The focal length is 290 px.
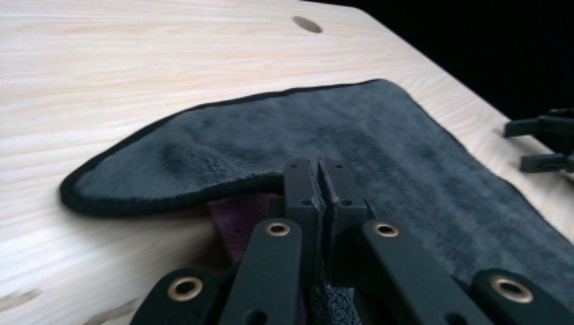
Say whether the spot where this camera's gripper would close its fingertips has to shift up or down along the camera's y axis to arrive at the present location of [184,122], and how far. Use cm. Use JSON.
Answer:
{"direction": "up", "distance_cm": 3.6}

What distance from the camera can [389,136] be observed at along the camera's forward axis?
296mm

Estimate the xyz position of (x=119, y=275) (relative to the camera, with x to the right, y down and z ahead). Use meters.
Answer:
(-0.078, 0.052, 0.135)

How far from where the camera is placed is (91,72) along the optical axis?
215 millimetres

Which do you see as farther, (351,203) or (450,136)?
(450,136)

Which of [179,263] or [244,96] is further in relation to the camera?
[244,96]

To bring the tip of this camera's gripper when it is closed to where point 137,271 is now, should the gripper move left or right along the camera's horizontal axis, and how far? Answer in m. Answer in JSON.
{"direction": "left", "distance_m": 0.081}

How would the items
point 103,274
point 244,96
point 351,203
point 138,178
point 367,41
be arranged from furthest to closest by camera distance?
point 367,41, point 244,96, point 138,178, point 103,274, point 351,203

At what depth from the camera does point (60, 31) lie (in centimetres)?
23.3

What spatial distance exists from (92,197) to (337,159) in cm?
16.9

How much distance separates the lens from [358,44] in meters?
0.473

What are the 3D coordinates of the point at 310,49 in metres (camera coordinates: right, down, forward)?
(0.031, -0.150, 0.388)

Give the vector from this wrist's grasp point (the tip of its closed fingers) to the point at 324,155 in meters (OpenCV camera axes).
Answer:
(0.020, -0.014, 0.124)

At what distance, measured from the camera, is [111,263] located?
13.7 centimetres

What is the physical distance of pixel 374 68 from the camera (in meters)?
0.425

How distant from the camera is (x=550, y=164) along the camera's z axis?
356 mm

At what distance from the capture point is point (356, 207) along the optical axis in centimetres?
7.9

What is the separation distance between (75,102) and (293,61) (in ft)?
0.744

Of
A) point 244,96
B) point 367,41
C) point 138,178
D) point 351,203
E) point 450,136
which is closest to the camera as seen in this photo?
point 351,203

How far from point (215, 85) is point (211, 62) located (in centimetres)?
3.7

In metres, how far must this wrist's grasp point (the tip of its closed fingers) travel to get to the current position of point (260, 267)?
0.059

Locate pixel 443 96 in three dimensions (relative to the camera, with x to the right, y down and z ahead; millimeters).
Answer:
(243, -103, 456)

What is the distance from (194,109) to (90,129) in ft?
0.229

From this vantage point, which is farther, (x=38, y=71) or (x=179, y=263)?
(x=38, y=71)

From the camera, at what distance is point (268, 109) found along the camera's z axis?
0.255 m

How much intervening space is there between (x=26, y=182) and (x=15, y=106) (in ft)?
0.194

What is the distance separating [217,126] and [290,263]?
171 millimetres
